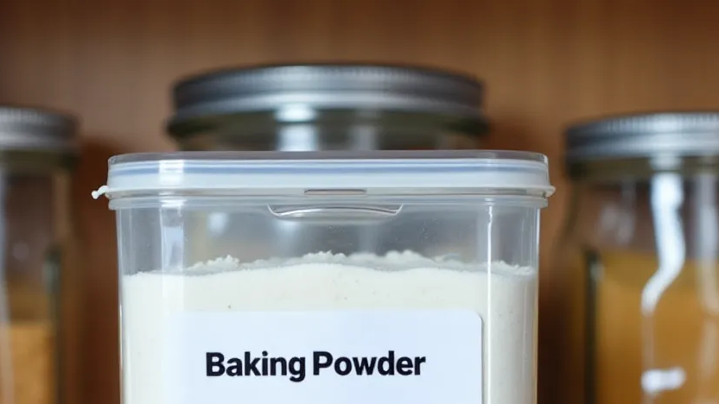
What is the distance between the camera and the jar with brown powder at (5, 284)? -> 0.635 m
What is the distance between the camera and the clear airtight container at (329, 367)? -> 0.463 m
What is the distance between the camera and the silver metal lid at (327, 91)? -> 0.605 m
What is the distance between the camera and the container lid at (325, 174)? -> 0.461 m
What is the distance between the camera and the spot at pixel (345, 113)? -> 0.609 m
